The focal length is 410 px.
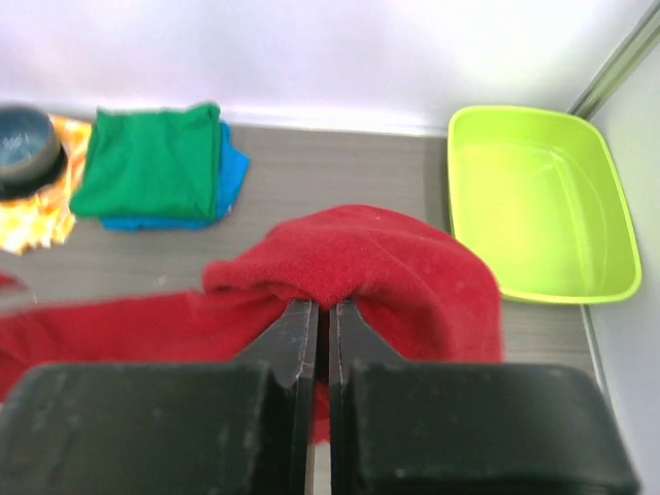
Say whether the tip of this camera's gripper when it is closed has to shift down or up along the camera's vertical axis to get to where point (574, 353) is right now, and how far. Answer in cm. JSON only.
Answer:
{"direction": "down", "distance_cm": 14.4}

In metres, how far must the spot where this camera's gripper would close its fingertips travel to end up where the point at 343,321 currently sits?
0.05

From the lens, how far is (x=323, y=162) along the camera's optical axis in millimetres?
741

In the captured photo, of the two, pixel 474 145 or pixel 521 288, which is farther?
pixel 474 145

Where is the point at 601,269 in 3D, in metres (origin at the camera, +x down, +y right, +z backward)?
(0.037, 0.441, -0.653)

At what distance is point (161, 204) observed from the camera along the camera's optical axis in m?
0.60

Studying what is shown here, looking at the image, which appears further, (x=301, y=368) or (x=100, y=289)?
(x=100, y=289)

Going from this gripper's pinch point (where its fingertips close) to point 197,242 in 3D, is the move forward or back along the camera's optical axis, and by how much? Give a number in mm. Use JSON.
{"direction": "forward", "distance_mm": 513}

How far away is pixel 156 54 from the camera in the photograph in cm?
67.6

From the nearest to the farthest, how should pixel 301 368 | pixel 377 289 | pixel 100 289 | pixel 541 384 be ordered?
pixel 541 384
pixel 301 368
pixel 377 289
pixel 100 289

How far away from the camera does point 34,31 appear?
25.49 inches

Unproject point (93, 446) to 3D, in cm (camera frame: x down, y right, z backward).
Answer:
(1.5, -1.8, -3.0)

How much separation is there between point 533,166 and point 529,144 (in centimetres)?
4.4

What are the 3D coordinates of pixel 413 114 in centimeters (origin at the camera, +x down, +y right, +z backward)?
(-25.5, 15.7, -77.8)

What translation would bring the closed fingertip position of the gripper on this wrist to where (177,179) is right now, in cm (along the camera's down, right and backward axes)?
(-12.1, -23.5, -47.3)

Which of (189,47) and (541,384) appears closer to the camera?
(541,384)

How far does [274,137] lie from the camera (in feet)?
2.50

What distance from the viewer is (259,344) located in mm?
87

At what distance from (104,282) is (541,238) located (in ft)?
2.38

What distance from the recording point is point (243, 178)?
71.9cm

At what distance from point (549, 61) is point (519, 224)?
0.27m

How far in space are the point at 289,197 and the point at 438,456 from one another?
68.9 centimetres

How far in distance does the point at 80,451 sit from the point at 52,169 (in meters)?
0.80

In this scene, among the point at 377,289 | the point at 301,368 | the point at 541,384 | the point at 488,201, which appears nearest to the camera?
the point at 541,384

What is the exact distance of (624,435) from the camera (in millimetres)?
575

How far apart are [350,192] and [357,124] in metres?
0.16

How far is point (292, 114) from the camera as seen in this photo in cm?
78.0
